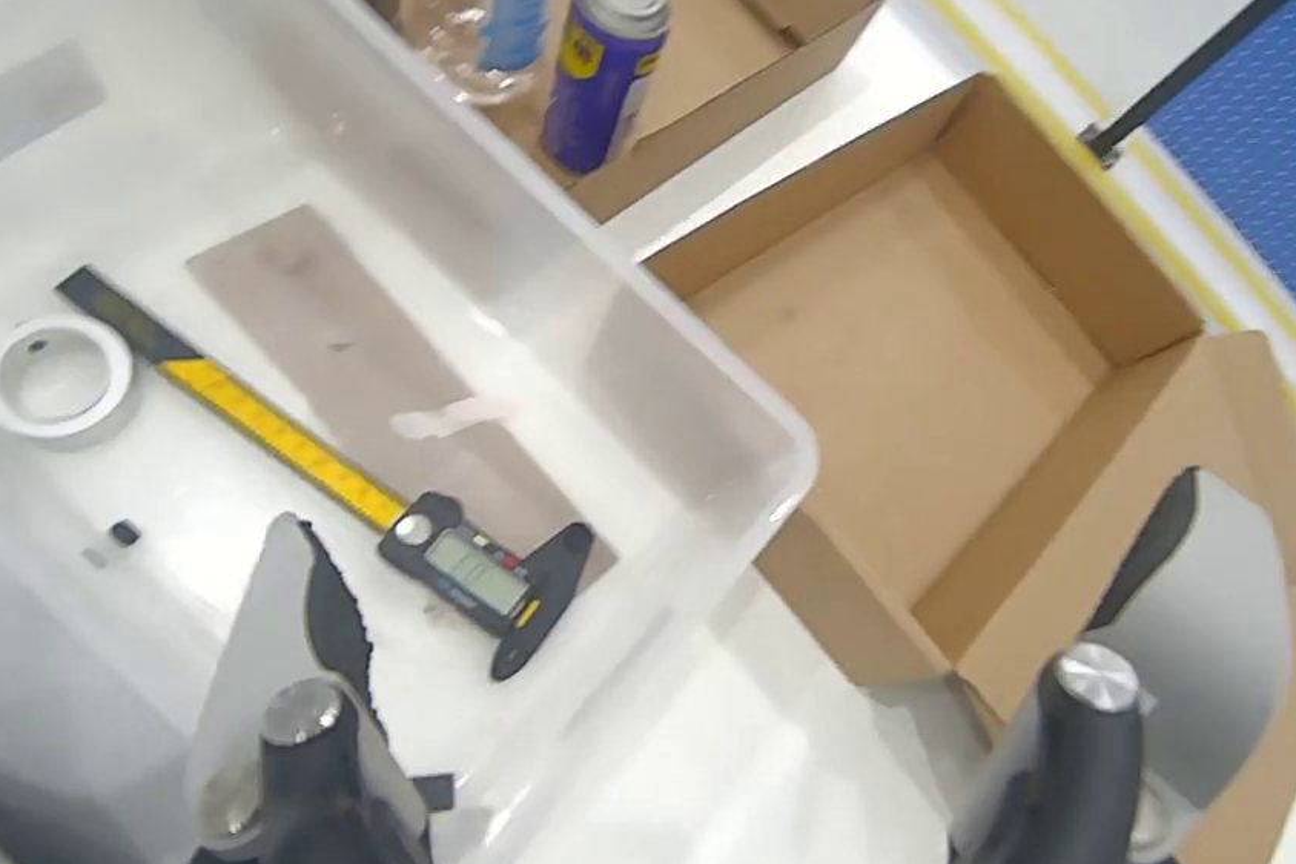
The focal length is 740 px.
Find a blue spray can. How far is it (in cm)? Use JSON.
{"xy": [616, 25], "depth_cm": 30.6}
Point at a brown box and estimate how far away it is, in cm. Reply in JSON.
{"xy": [1005, 385], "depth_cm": 45.7}
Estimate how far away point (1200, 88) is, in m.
1.944
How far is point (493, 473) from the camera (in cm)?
32.2
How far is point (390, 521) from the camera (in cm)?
29.1
